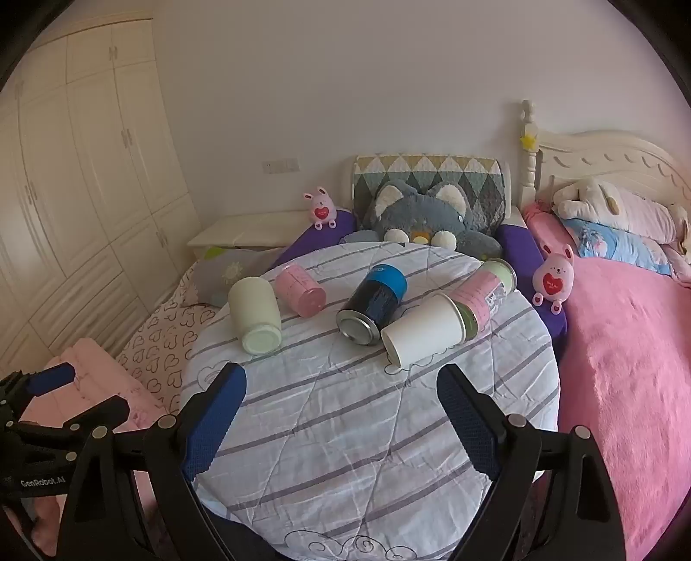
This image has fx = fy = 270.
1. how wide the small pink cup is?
around 0.056 meters
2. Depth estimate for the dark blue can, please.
around 0.330 meters
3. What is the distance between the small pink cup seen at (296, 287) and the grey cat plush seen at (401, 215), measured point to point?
around 0.704 meters
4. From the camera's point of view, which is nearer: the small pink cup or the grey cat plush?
the small pink cup
